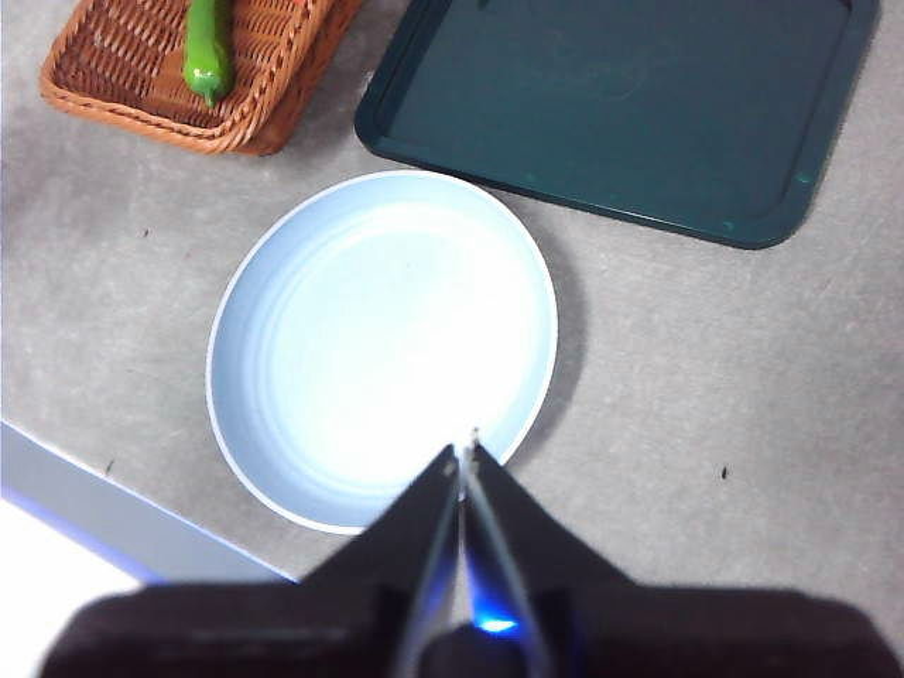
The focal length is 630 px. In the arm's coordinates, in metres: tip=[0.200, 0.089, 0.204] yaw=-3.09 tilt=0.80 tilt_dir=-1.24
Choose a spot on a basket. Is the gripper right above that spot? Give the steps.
Basket: at (266, 71)
Spot straight below the gripper: (572, 554)
Gap right in the picture ≈ -0.147 m
Gap up in the picture ≈ 0.251 m
Picture right, in the arm's axes = (cos(yaw), sin(yaw)) = (cos(-3.09), sin(-3.09)) = (-0.999, -0.052)
Picture up, in the arm's axes = (-sin(yaw), cos(yaw)) = (0.052, -0.999)
Move = gap right · picture right + gap up · picture up = -0.147 · (-0.999, -0.052) + 0.251 · (0.052, -0.999) = (0.160, -0.243) m
Target = tip + move = (0.200, 0.089) + (0.160, -0.243) = (0.360, -0.154) m
Distance to move = √(0.160² + (-0.243)²) = 0.291 m
Lined up (within 0.02 m)? 0.291 ≥ 0.02, so no
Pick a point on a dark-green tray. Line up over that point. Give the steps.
Dark-green tray: at (623, 106)
Spot straight below the gripper: (572, 554)
Gap right in the picture ≈ 0.042 m
Gap up in the picture ≈ 0.233 m
Picture right, in the arm's axes = (cos(yaw), sin(yaw)) = (cos(-3.09), sin(-3.09)) = (-0.999, -0.052)
Picture up, in the arm's axes = (-sin(yaw), cos(yaw)) = (0.052, -0.999)
Move = gap right · picture right + gap up · picture up = 0.042 · (-0.999, -0.052) + 0.233 · (0.052, -0.999) = (-0.030, -0.235) m
Target = tip + move = (0.200, 0.089) + (-0.030, -0.235) = (0.170, -0.146) m
Distance to move = √((-0.030)² + (-0.235)²) = 0.237 m
Already lined up (within 0.02 m)? 0.237 ≥ 0.02, so no
